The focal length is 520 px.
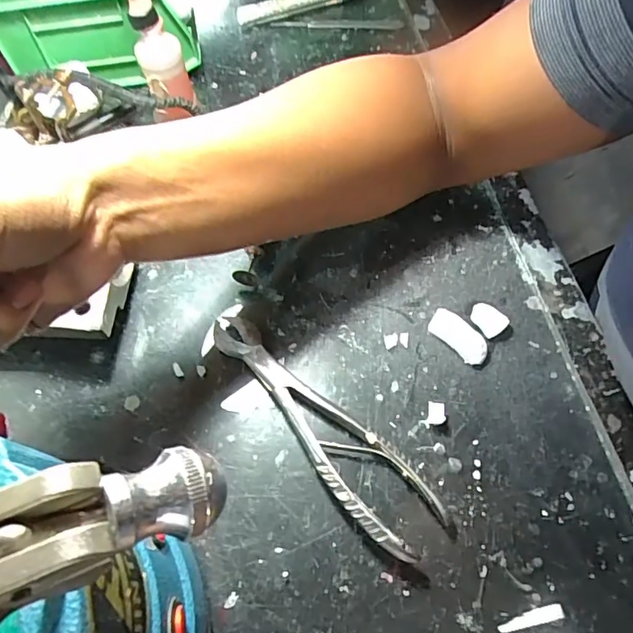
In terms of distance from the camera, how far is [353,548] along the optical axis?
30.8cm

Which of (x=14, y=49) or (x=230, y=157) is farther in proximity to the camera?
(x=14, y=49)

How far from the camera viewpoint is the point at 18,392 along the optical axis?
0.36m

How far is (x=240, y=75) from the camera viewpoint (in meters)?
0.51

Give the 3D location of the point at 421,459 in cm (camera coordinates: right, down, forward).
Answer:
(6.7, 9.1, 33.1)

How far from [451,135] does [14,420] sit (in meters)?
0.35

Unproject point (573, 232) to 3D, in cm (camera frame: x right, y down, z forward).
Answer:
(64.9, -21.1, 130.9)

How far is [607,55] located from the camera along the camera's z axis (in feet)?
0.85

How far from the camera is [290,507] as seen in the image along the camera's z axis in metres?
0.32

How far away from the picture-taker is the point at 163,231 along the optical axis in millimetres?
267

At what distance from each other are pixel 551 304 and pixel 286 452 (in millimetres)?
221

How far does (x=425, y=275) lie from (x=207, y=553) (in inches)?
9.52

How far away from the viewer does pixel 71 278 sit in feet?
0.81

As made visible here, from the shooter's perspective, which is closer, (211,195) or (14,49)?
(211,195)

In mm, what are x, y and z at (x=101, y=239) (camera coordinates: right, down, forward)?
(-102, -37, 247)

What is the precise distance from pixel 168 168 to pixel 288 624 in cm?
25.6

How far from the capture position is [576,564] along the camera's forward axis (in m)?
0.30

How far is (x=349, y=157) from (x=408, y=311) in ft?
0.40

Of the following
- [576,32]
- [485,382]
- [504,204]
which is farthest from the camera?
[504,204]

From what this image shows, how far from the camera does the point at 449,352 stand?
14.35 inches

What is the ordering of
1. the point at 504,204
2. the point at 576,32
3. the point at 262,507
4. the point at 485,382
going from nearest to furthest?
1. the point at 576,32
2. the point at 262,507
3. the point at 485,382
4. the point at 504,204

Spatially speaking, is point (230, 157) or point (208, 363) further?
point (208, 363)

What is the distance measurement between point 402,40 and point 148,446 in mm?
468
